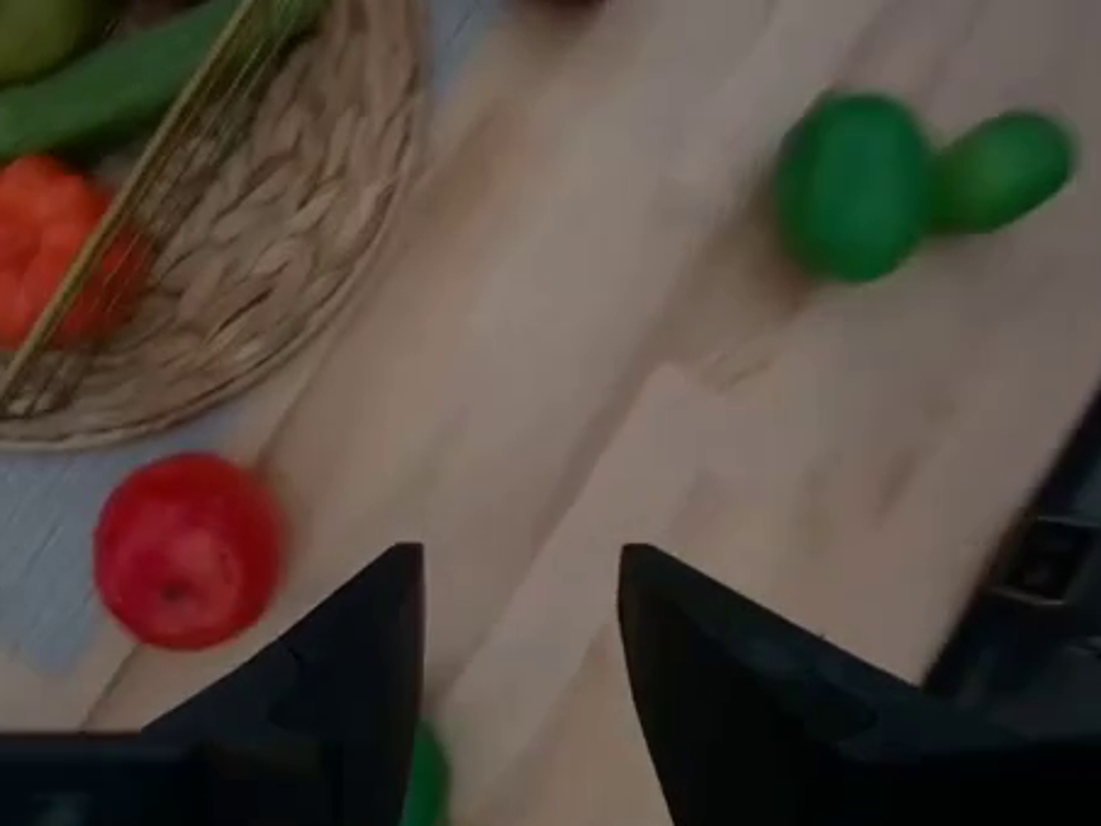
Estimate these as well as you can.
> Give me the width of the red apple at (188,554), please. In centimetres, please. Format: JSON
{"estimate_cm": 7.4}
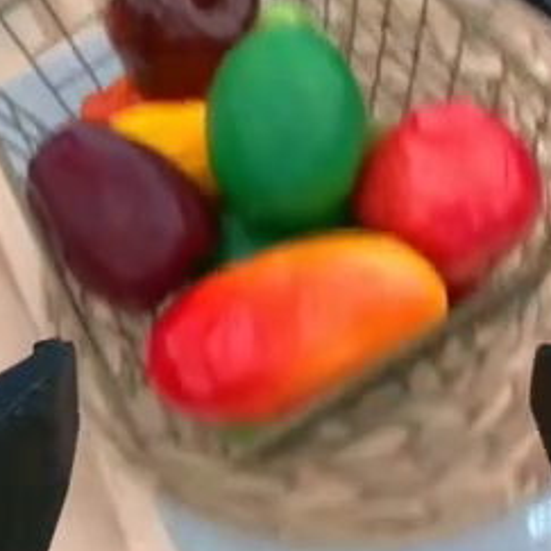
> Give me the width of the orange-red mango at (295,323), please. In centimetres, please. Format: JSON
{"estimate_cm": 5.9}
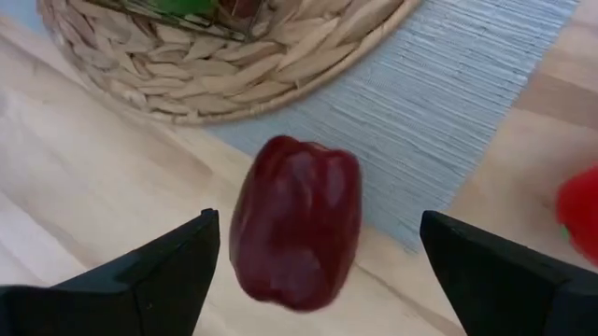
> Give me the width of the dark red fruit at (297,222), please. In centimetres, please. Format: JSON
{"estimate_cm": 6.2}
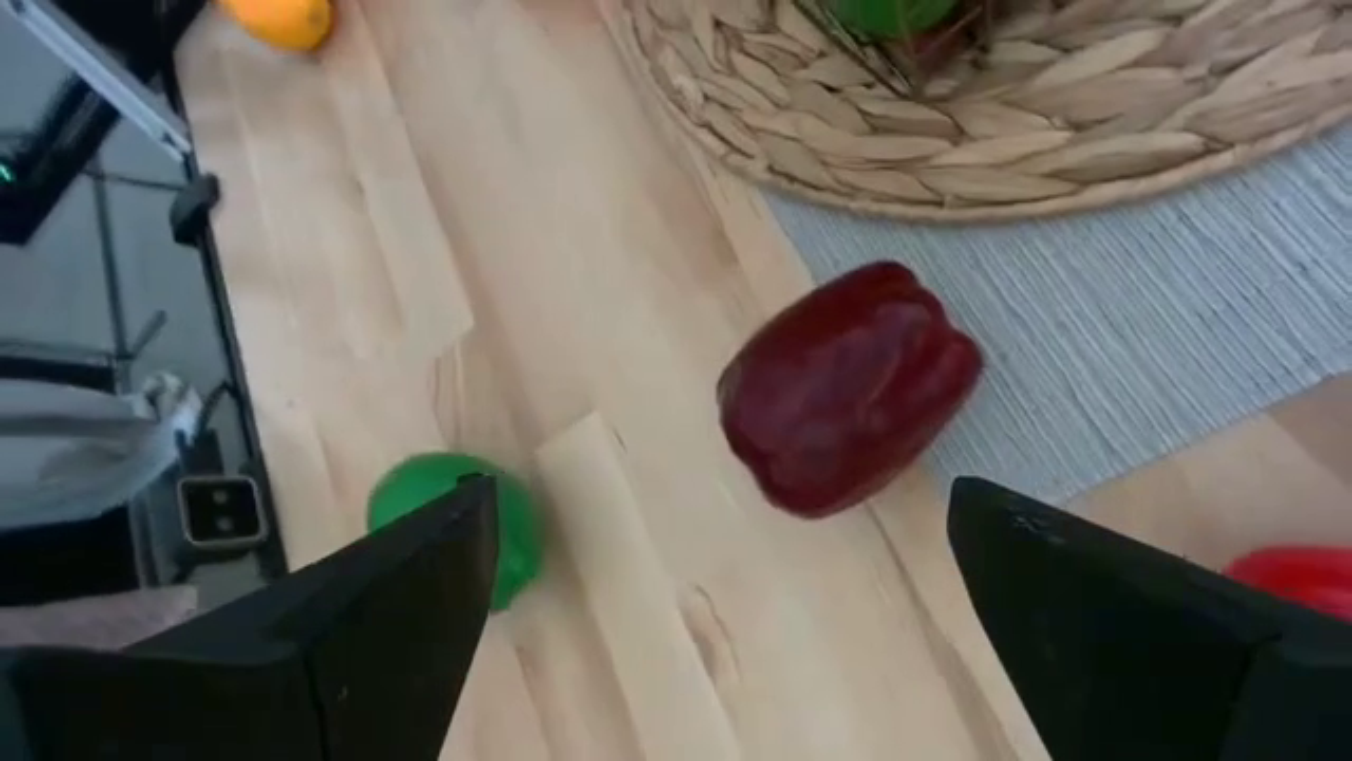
> Give me the width of the dark red lumpy fruit at (850,385), please. In centimetres, please. Format: JSON
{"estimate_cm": 7.7}
